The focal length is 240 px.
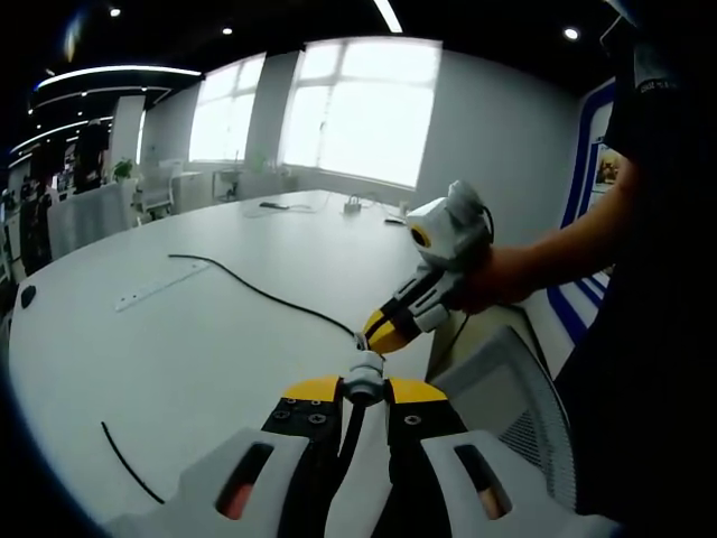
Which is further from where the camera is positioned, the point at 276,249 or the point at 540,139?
the point at 540,139

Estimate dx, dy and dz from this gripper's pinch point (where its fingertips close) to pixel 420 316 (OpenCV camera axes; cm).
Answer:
(5.3, -1.5, 10.8)

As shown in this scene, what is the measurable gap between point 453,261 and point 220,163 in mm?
4216

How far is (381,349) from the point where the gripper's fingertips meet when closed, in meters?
0.124

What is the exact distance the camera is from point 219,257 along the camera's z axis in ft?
1.983

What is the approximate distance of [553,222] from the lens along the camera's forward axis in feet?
5.975

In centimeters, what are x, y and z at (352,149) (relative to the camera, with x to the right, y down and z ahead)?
(-11.9, -141.8, 249.2)

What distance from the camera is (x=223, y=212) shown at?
1020 millimetres

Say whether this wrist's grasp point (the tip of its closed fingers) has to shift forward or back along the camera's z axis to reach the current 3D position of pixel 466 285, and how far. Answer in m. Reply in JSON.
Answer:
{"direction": "forward", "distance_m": 0.108}

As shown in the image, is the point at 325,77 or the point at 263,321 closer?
the point at 263,321

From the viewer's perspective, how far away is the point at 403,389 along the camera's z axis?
0.311 ft

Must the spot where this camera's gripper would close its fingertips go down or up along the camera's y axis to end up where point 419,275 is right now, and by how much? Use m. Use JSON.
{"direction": "up", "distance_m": 0.055}

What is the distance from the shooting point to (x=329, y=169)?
104.83 inches

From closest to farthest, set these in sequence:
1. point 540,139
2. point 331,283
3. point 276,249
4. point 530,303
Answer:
point 331,283
point 276,249
point 540,139
point 530,303

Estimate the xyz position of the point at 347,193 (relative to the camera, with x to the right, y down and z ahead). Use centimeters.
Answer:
(-17.1, -91.0, 263.5)

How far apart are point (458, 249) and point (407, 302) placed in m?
0.090

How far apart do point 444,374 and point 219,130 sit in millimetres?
4507

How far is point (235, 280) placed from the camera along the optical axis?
0.516 meters

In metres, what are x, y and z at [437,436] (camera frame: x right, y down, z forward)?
(0.024, 0.054, 0.061)

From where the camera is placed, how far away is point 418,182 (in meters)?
2.292

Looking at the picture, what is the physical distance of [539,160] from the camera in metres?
1.690

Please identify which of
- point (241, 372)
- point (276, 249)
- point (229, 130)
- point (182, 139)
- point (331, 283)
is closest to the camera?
point (241, 372)

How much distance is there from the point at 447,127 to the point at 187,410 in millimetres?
2634

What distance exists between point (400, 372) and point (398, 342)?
168mm

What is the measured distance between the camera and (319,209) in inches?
53.53

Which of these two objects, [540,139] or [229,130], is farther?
[229,130]

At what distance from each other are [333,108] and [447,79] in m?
1.387
